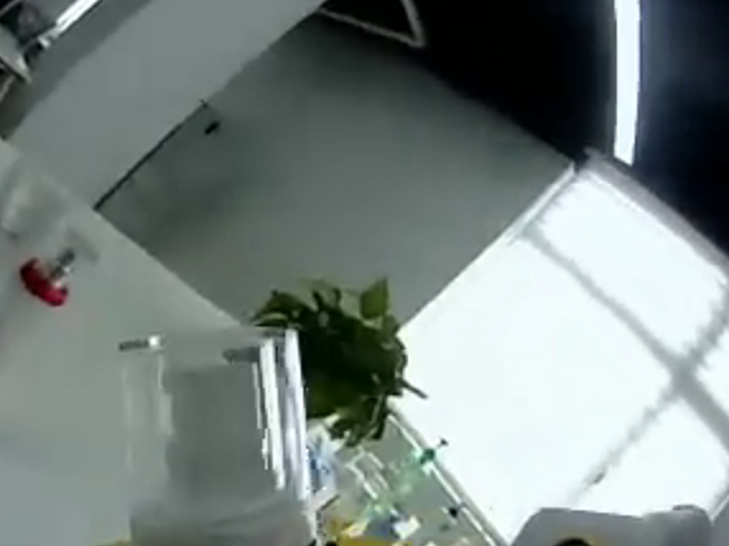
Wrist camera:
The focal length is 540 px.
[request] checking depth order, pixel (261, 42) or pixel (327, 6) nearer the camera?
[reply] pixel (261, 42)
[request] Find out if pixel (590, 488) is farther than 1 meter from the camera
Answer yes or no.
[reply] yes
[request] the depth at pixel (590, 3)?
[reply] ~2.3 meters
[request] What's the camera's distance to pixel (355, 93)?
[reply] ~3.5 meters
